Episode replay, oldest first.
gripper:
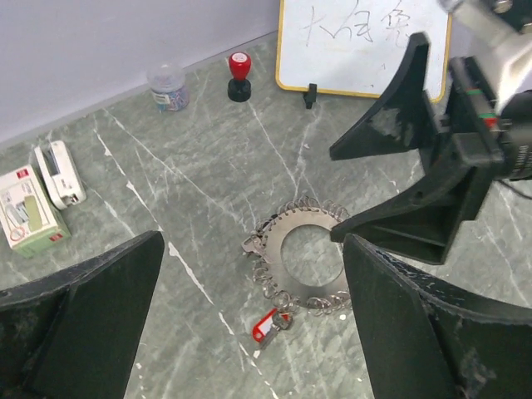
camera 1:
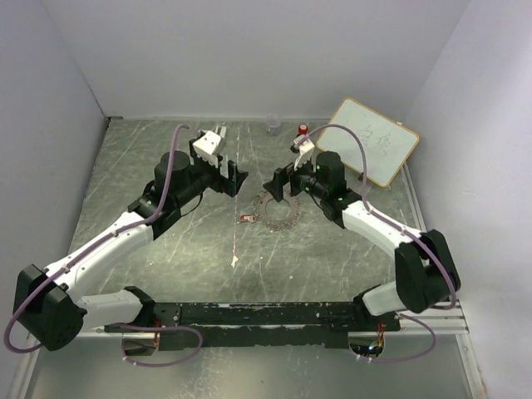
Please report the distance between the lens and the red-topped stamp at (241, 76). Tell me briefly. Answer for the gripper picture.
From the lens, the red-topped stamp at (241, 76) is about 21 inches away.
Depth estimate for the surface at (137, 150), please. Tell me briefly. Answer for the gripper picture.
The camera is separated from the surface at (137, 150) by 20 inches.
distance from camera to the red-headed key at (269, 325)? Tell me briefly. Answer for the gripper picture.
Along the camera's viewing axis, the red-headed key at (269, 325) is 15 inches out.
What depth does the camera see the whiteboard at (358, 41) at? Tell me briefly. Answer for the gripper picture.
Relative to the camera, the whiteboard at (358, 41) sits at a depth of 22 inches.
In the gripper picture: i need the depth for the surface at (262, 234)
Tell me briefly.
The surface at (262, 234) has a depth from the camera of 17 inches.
